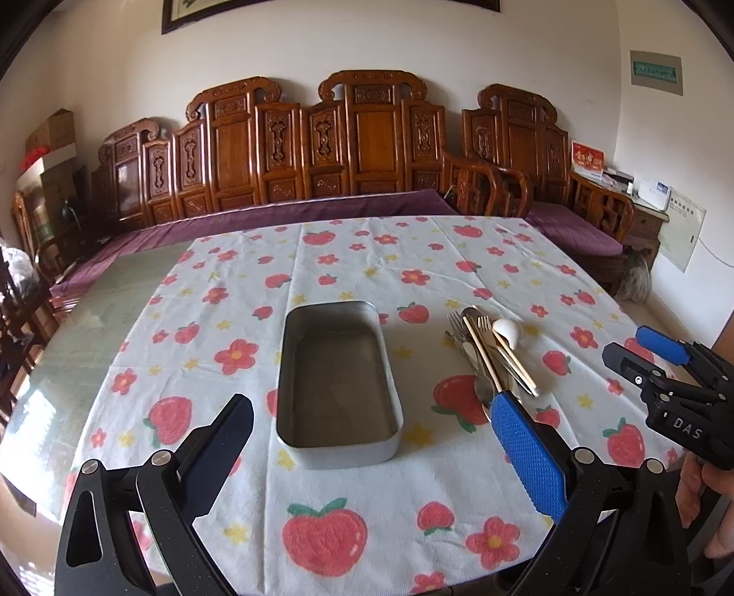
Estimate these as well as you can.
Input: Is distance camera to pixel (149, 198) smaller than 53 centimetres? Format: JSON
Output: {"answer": false}
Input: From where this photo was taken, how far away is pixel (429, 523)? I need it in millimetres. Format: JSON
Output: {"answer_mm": 212}
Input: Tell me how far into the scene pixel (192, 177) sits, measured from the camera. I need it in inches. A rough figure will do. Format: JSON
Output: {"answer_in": 49}
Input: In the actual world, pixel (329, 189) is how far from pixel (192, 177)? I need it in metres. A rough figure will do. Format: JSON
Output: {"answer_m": 0.74}
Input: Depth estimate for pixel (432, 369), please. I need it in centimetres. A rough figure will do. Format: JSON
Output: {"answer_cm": 37}
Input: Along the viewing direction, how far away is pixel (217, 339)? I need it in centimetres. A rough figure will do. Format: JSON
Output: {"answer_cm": 42}
